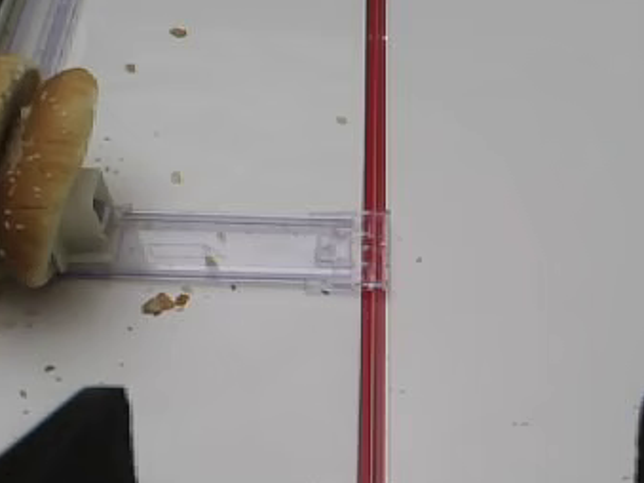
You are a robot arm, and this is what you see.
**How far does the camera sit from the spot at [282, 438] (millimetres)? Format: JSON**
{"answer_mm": 360}

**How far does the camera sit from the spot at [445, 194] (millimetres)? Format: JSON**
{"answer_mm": 426}

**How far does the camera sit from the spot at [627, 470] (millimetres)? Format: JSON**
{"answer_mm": 351}

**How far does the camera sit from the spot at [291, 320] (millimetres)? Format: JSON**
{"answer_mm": 390}

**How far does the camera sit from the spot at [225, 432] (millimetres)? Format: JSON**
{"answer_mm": 362}

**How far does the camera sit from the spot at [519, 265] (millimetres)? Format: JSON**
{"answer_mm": 404}

